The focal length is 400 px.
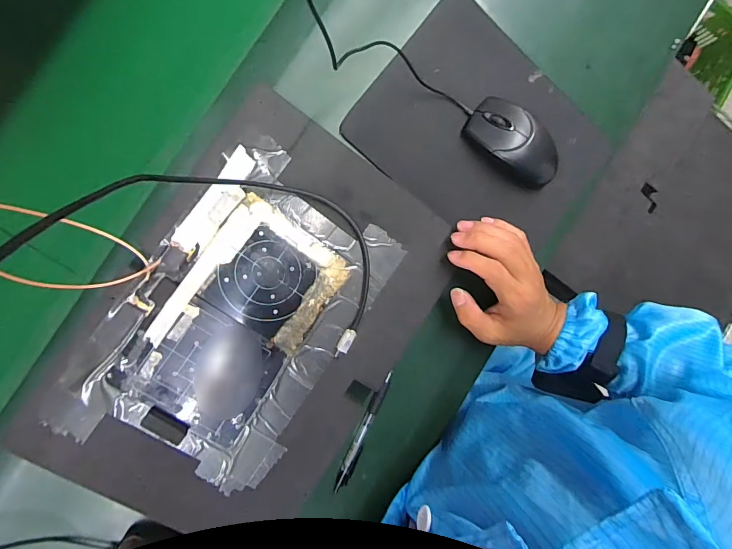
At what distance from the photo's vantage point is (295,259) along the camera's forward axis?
0.378 m

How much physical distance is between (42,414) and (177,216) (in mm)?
202

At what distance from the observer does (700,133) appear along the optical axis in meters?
0.638

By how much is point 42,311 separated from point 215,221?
0.175 metres

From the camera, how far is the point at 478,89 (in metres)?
0.436

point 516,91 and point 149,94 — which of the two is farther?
point 516,91

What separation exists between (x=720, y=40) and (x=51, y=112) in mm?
1525

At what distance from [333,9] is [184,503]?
0.500 metres

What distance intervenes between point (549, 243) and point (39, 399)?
564mm

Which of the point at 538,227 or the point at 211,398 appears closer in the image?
the point at 211,398

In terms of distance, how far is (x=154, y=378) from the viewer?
0.356m

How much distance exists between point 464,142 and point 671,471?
0.334 m

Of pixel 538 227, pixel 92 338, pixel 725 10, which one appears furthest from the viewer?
pixel 725 10

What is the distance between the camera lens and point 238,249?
1.205 ft

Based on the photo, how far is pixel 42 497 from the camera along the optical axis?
14.16 inches

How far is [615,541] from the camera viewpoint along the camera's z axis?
0.573 feet

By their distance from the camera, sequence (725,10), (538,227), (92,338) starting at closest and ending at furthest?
(92,338), (538,227), (725,10)

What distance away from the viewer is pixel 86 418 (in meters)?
0.342

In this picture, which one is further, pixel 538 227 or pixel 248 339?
pixel 538 227

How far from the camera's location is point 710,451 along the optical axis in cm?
21.7

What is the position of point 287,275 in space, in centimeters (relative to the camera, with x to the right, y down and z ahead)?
(-7.4, 0.1, 37.7)

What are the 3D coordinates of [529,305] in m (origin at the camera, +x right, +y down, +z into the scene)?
(0.155, 0.029, 0.378)

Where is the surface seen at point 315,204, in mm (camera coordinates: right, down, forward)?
(-48, -67, 380)
